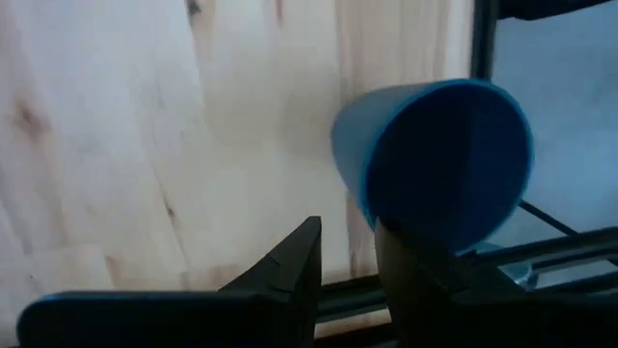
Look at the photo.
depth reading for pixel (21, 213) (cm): 19.7
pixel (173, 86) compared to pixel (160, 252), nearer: pixel (173, 86)
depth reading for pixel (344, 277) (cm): 26.1
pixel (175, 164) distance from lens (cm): 20.7
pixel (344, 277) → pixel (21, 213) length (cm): 22.9
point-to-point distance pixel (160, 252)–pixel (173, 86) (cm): 11.6
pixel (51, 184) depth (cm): 19.5
